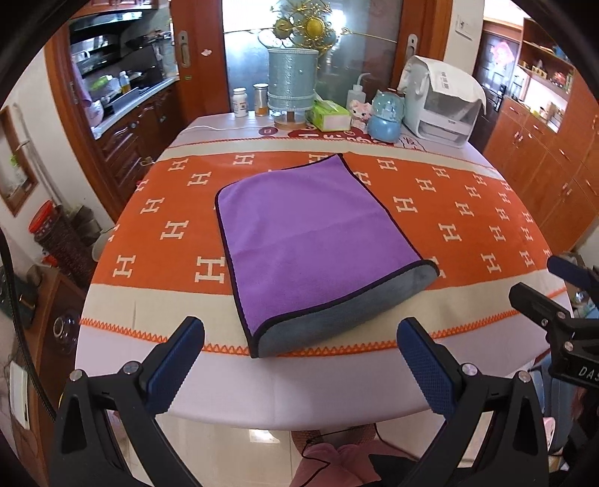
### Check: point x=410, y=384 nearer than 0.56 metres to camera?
Yes.

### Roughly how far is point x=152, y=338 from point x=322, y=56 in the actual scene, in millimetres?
The segment joining point x=152, y=338 and point x=322, y=56 has a length of 908 millimetres.

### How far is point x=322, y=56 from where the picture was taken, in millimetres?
Seen from the camera, point x=322, y=56 lies at a depth of 579 millimetres.

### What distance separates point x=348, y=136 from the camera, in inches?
Point x=348, y=136 has a depth from the camera of 23.5 inches.

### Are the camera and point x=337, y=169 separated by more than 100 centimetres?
No.

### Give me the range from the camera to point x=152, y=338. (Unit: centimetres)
Point x=152, y=338 appears at a camera distance of 25.5 centimetres.

